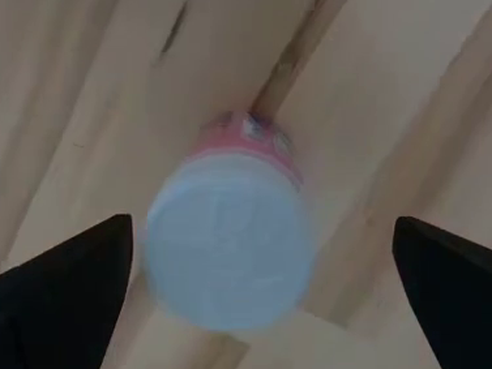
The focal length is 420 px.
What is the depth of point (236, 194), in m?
0.085
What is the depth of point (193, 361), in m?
0.194
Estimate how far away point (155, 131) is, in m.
0.162
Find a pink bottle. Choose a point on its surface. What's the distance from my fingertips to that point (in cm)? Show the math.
Where the fingertips would meet: at (273, 240), depth ≈ 11.0 cm
Pink bottle: at (234, 236), depth ≈ 8.7 cm
Forward = object depth - fingertip depth = 8.7 - 11.0 = -2.3 cm
Right of the fingertips ≈ -1.0 cm
Down from the fingertips ≈ -0.5 cm
Straight-line distance = √(forward² + right² + down²) = √((-2.3)² + (-1.0)² + (-0.5)²) = 2.6 cm
